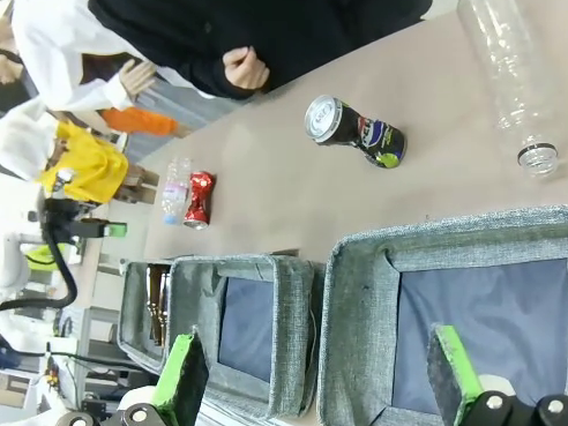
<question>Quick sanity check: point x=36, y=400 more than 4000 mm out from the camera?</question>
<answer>No.</answer>
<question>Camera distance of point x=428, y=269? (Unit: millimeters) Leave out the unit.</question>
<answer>444</answer>
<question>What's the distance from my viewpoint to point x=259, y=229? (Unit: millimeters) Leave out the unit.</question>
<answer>742</answer>
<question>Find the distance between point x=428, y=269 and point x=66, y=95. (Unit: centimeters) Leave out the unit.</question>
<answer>108.0</answer>
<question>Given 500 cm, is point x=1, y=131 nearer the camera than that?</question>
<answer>Yes.</answer>
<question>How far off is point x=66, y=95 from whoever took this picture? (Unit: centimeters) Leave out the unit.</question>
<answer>106.4</answer>
